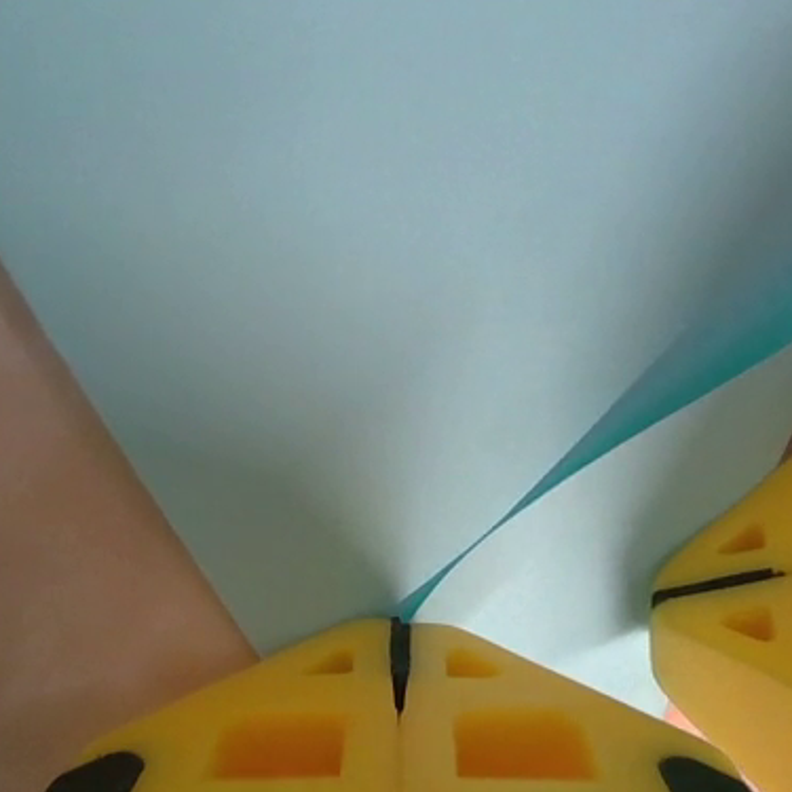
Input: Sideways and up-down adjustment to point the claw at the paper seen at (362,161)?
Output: 0.4 centimeters to the left and 5.5 centimeters up in the gripper's frame.
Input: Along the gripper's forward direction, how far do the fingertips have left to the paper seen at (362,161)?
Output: Around 0.7 centimeters forward.
